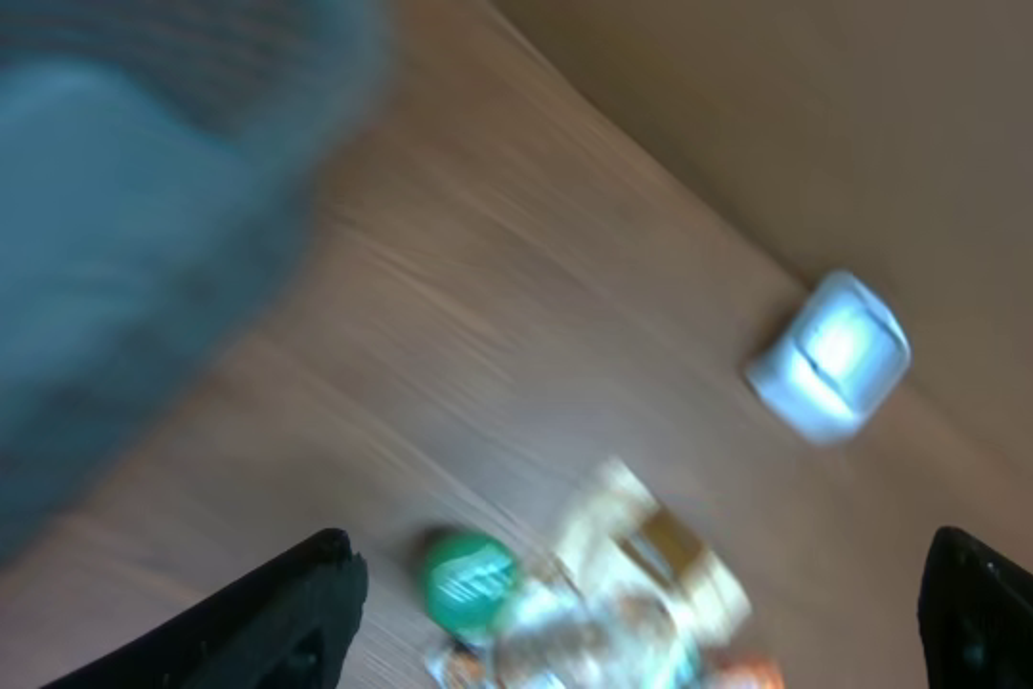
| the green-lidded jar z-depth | 42.1 cm |
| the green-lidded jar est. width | 6.2 cm |
